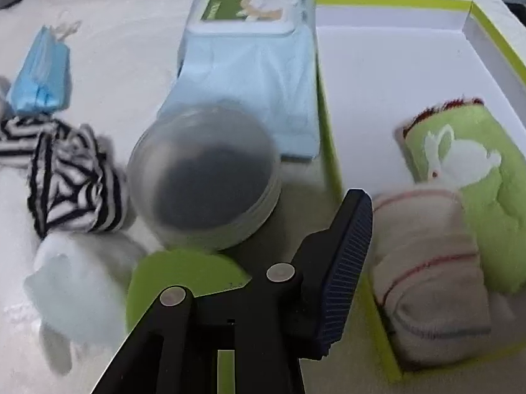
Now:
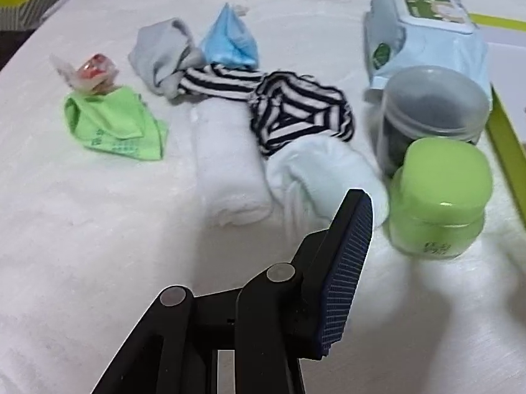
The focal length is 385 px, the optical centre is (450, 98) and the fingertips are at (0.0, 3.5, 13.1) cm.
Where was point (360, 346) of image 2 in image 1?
out of view
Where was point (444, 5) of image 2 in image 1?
out of view
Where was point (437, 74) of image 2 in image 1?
[197, 121]
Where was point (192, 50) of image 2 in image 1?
out of view
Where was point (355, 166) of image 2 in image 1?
[89, 285]
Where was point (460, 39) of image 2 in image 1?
[268, 46]
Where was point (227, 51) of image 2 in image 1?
[31, 94]
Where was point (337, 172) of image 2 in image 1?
[74, 293]
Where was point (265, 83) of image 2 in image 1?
[41, 145]
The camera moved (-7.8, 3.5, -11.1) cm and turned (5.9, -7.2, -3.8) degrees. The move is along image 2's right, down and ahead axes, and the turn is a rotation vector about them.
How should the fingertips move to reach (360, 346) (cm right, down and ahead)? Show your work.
In image 1: out of view, so can't triangulate
Estimated depth: about 16.2 cm
Right of the camera: about -4.6 cm
Down from the camera: about 12.6 cm
From the fingertips = (right, down, depth) - fingertips = (-4.6, 12.6, 16.2) - (0.0, 3.5, 13.1) = (-4.6, 9.1, 3.1) cm
Between the fingers? no
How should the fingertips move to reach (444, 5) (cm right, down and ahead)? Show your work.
In image 1: out of view, so can't triangulate
Estimated depth: about 34.9 cm
Right of the camera: about -0.5 cm
Down from the camera: about -8.7 cm
From the fingertips = (right, down, depth) - fingertips = (-0.5, -8.7, 34.9) - (0.0, 3.5, 13.1) = (-0.5, -12.2, 21.8) cm
Between the fingers? no
